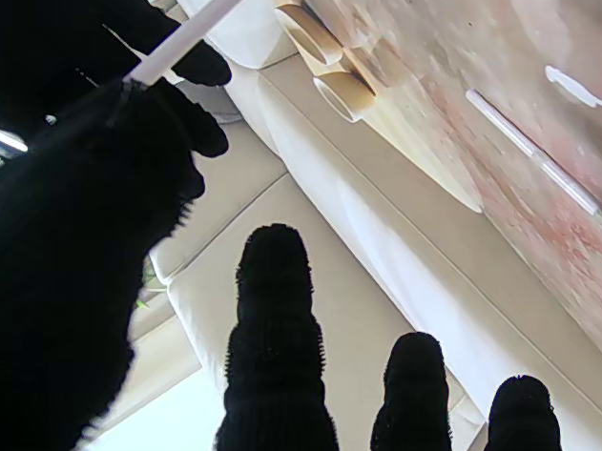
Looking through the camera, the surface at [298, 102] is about 0.805 metres away.
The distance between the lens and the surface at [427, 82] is 0.440 metres.
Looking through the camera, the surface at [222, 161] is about 0.794 metres away.
